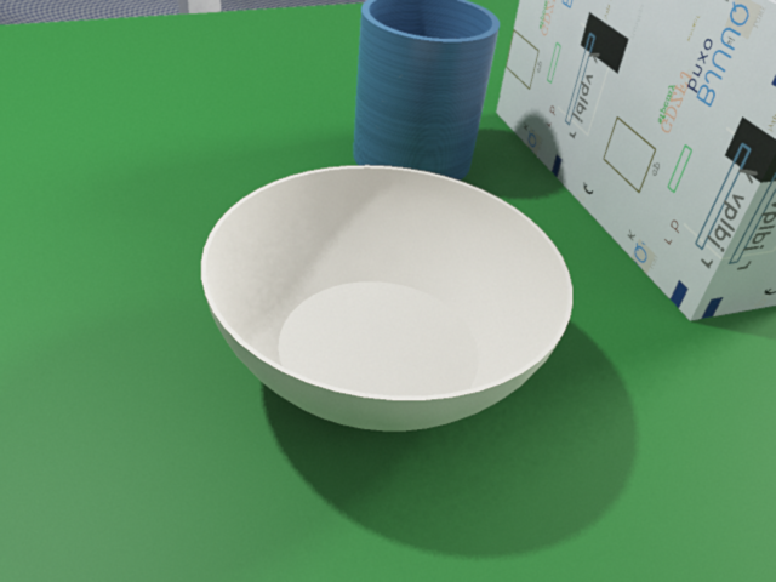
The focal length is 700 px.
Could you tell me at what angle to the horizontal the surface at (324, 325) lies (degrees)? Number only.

0

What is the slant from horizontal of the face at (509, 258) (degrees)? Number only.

65

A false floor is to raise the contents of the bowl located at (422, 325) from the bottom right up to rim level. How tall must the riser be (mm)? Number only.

48

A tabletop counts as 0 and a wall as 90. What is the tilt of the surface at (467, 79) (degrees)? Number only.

90

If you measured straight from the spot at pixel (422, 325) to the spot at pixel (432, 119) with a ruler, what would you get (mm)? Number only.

136

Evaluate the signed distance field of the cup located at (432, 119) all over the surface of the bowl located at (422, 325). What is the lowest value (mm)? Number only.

74

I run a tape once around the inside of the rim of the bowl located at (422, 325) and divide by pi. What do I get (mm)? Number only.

142

